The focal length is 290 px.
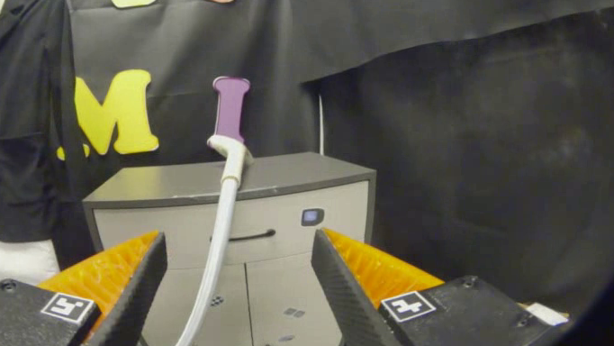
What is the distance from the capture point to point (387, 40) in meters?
0.639

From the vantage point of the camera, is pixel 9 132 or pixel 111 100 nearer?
pixel 9 132

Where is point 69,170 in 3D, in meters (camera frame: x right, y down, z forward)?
(-0.430, 0.014, 0.418)

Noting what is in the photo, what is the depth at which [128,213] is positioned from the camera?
0.403 metres

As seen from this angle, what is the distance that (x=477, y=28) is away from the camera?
1.437 feet

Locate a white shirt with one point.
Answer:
(5, 257)

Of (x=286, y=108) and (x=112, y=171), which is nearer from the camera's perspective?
(x=112, y=171)

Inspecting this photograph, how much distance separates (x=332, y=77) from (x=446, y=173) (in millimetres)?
560

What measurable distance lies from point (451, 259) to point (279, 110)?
0.833 metres

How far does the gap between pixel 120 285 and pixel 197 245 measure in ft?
1.300

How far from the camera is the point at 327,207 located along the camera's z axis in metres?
0.540

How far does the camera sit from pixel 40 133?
1.179 feet

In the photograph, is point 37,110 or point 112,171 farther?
point 112,171

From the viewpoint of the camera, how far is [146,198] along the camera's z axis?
0.416 m

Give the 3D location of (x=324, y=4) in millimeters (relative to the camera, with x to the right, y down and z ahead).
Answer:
(86, -611, 813)

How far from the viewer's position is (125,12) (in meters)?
0.725

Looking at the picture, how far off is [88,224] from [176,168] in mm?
318

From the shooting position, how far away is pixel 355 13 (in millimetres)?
707
